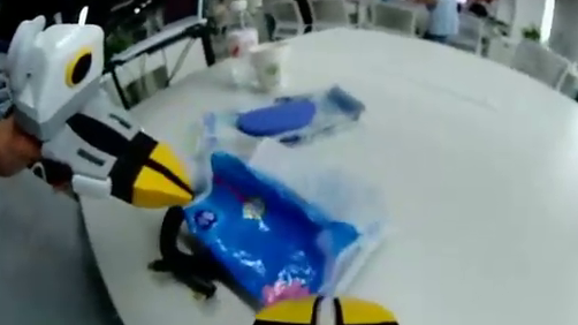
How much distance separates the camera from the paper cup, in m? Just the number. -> 0.356
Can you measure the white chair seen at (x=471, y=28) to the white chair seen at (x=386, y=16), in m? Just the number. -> 1.069
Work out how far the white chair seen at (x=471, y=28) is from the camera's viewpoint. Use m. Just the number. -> 1.950
